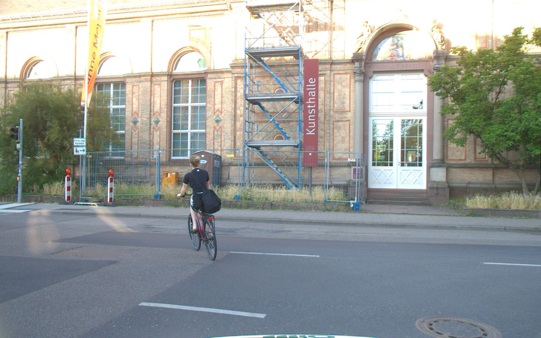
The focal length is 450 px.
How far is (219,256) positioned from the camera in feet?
25.1

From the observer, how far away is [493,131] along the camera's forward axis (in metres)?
15.9

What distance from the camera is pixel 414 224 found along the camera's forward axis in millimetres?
14439

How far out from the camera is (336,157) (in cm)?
2182

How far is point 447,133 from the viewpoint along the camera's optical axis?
17.5 m

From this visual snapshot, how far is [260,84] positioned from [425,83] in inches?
312

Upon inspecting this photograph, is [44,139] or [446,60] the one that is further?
[44,139]

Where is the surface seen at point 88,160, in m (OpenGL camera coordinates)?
(-8.73, 0.23, -21.26)

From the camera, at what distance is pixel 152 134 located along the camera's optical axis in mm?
25135

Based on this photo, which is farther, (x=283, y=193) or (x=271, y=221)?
(x=283, y=193)

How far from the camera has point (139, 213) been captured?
52.9 feet

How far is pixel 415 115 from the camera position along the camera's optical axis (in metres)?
21.3

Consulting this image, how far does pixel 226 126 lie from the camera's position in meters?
23.9

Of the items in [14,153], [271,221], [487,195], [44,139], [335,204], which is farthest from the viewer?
[44,139]

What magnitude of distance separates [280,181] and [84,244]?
44.5 ft

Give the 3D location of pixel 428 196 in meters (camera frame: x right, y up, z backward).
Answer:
(6.92, -1.29, -20.44)

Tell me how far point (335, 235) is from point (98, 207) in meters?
10.7

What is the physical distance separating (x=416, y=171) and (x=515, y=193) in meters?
4.21

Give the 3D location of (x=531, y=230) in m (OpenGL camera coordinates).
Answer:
(7.82, -1.86, -13.88)

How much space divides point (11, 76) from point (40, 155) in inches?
326

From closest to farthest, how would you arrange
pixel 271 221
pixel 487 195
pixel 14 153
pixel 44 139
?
pixel 271 221, pixel 487 195, pixel 14 153, pixel 44 139

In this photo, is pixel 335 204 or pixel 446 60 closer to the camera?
pixel 335 204

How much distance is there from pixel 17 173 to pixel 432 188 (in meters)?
18.9
